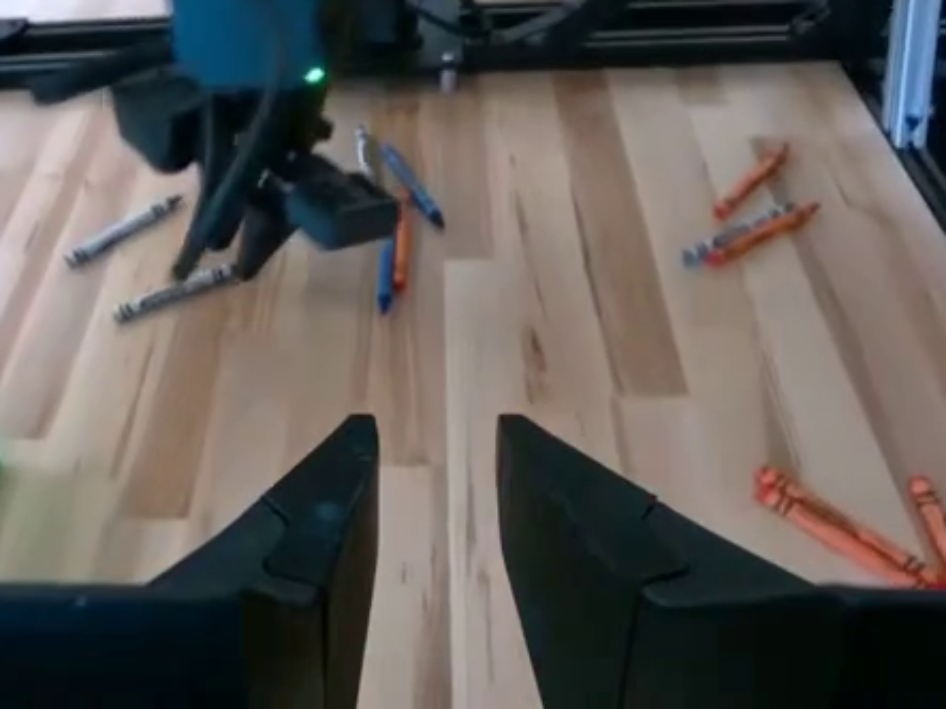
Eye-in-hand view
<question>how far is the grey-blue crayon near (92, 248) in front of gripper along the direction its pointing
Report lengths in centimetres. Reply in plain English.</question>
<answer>The along-axis distance from the fingertips to the grey-blue crayon near (92, 248) works out to 35.8 cm.</answer>
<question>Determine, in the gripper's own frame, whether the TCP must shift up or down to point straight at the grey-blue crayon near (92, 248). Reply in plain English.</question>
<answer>In the gripper frame, the vertical direction toward the grey-blue crayon near (92, 248) is down.</answer>
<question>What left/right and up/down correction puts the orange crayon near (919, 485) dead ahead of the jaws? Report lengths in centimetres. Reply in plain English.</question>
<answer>Pointing the fingers straight at the orange crayon near (919, 485) calls for a shift of 25.0 cm to the right and 12.8 cm down.</answer>
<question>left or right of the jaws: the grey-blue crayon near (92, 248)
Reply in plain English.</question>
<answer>Relative to the gripper, the grey-blue crayon near (92, 248) is on the left.</answer>
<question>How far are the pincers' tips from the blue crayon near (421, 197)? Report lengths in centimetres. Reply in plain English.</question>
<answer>The blue crayon near (421, 197) is located 38.0 cm from the end effector's fingertips.</answer>
